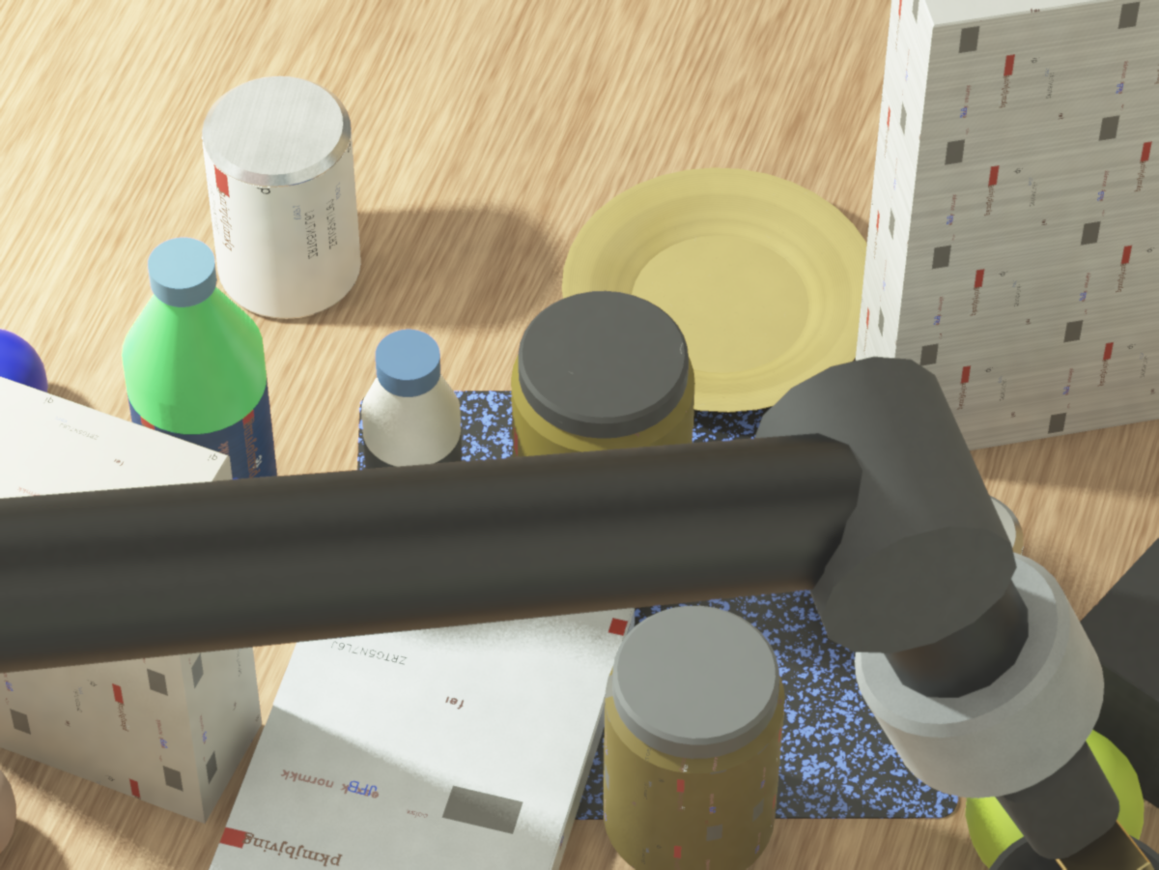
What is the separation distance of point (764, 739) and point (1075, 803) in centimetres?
44.0

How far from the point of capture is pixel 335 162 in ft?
5.779

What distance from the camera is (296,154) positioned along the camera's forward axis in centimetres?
175.9

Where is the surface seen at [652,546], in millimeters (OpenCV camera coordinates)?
(20, 31, 997)

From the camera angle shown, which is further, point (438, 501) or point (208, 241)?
point (208, 241)

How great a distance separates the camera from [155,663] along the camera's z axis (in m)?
1.556

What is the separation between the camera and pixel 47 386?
181.0cm

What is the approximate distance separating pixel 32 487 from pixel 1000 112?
1.496 ft

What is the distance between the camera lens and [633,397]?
1.621m

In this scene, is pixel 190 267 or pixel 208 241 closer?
pixel 190 267

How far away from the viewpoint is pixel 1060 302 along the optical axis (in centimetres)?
170.3

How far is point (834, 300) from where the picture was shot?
183.1 centimetres

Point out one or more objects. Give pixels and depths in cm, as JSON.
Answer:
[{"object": "can", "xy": [282, 196], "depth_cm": 175.8}]

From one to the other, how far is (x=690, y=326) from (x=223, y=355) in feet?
1.001

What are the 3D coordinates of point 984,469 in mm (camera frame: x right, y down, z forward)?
(202, 17, 1779)

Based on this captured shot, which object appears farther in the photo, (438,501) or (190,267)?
(190,267)

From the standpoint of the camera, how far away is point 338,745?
1.652 metres

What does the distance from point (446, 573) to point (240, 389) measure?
67.2cm
